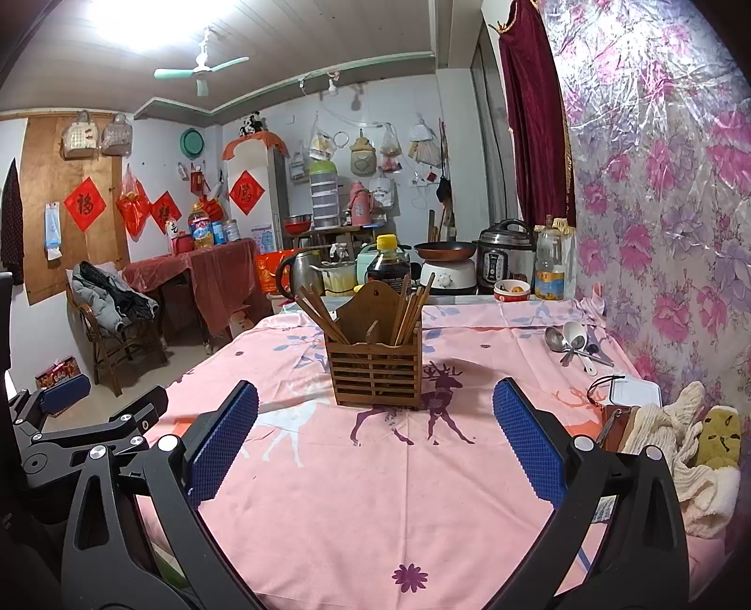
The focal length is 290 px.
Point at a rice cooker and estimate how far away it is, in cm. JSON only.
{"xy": [504, 250], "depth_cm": 99.2}
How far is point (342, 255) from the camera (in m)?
2.331
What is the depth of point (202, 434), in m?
0.077
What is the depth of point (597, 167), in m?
0.502
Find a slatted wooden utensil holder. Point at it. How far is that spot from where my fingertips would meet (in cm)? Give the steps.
Where the fingertips would meet: at (378, 379), depth ≈ 12.9 cm
Slatted wooden utensil holder: at (369, 373), depth ≈ 45.1 cm
Ahead = object depth - fingertip depth = 45.1 - 12.9 = 32.2 cm
Right of the fingertips ≈ -1.2 cm
Down from the fingertips ≈ 8.1 cm
Straight-line distance = √(ahead² + right² + down²) = √(32.2² + (-1.2)² + 8.1²) = 33.2 cm
